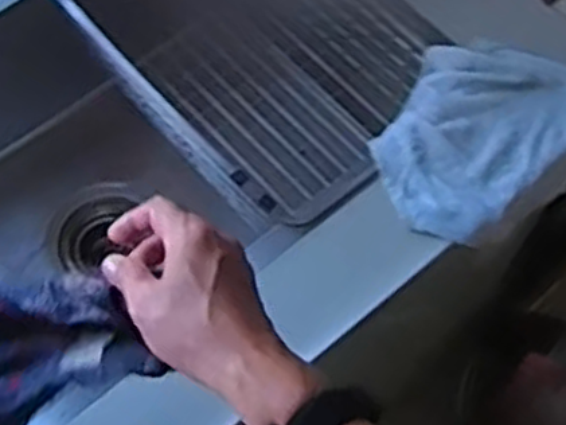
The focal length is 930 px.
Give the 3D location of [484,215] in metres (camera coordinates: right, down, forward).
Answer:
(0.169, 0.002, 0.799)

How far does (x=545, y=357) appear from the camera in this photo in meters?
1.338

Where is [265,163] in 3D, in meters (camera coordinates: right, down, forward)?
(-0.019, -0.052, 0.979)

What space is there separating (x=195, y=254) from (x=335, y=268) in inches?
10.08

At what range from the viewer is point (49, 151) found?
3.438 ft

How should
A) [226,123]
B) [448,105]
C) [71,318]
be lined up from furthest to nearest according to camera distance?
[226,123] → [448,105] → [71,318]

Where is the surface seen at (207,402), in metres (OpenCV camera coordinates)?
(-0.057, 0.142, 0.701)

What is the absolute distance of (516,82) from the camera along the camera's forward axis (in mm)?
857

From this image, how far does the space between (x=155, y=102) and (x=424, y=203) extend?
27.8 centimetres

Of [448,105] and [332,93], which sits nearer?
[448,105]

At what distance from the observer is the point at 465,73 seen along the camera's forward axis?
85.3 centimetres

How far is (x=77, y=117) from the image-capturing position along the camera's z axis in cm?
105.8

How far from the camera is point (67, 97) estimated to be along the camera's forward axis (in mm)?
1056

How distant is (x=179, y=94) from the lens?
994 mm

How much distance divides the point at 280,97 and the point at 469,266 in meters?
0.578

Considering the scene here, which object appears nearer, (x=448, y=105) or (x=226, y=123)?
(x=448, y=105)

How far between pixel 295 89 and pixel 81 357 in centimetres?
49.0

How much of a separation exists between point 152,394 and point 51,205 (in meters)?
0.384

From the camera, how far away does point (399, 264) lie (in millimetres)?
774

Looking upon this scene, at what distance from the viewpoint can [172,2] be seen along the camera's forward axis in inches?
41.14

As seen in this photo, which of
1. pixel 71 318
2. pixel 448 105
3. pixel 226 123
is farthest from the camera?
pixel 226 123

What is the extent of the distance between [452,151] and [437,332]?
26.11 inches
